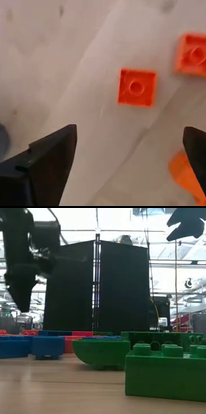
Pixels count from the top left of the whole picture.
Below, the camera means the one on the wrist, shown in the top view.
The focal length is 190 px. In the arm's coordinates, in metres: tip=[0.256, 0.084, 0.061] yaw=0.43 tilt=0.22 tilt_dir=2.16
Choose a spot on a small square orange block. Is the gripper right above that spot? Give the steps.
Small square orange block: at (136, 86)
Going straight down, the gripper lands at: (127, 113)
Gap right in the picture ≈ 0.007 m
Gap up in the picture ≈ 0.028 m
Picture right, in the arm's axes = (cos(yaw), sin(yaw)) = (cos(0.43), sin(0.43)) = (0.909, 0.417)
Picture up, in the arm's axes = (-sin(yaw), cos(yaw)) = (-0.417, 0.909)
Move = gap right × picture right + gap up × picture up = 0.007 × (0.909, 0.417) + 0.028 × (-0.417, 0.909) = (-0.005, 0.028) m
Target = tip + move = (0.256, 0.084) + (-0.005, 0.028) = (0.251, 0.112) m
Distance to move = √((-0.005)² + 0.028²) = 0.028 m
Lined up (within 0.02 m)? 0.028 ≥ 0.02, so no
